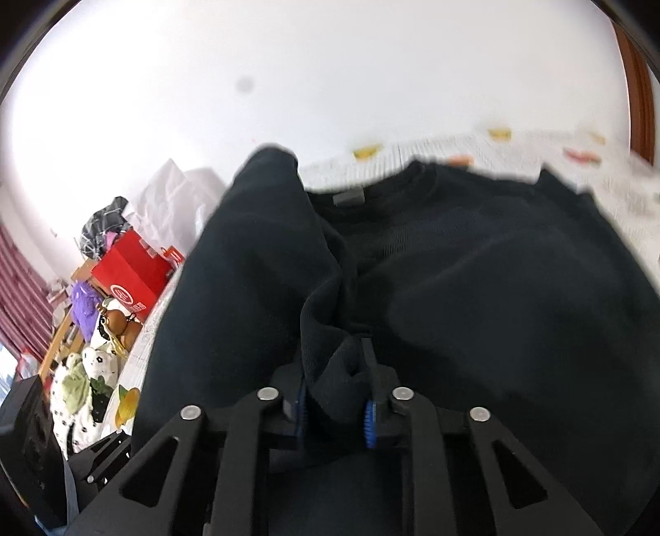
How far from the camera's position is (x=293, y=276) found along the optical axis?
0.139 m

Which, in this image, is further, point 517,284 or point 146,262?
point 146,262

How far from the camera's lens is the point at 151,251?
56.5 centimetres

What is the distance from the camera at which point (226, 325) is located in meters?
0.118

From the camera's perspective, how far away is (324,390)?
0.087 m

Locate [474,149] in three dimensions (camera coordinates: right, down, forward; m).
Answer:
(0.208, -0.197, 0.303)

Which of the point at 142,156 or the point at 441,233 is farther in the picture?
the point at 142,156

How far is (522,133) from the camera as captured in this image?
305 mm

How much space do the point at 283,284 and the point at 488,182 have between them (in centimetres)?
22.8

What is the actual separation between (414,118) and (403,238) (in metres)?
0.314

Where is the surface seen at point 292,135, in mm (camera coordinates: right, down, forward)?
(-82, -285, 436)

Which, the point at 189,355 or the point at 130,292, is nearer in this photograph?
the point at 189,355

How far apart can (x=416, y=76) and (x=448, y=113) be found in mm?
87

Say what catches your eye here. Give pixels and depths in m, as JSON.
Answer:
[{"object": "sweatshirt", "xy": [474, 289], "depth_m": 0.141}]

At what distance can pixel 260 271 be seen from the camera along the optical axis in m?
0.138

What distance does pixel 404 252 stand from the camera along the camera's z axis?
0.604 feet

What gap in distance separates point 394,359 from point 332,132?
43.1 cm

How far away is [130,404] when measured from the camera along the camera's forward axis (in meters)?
0.210
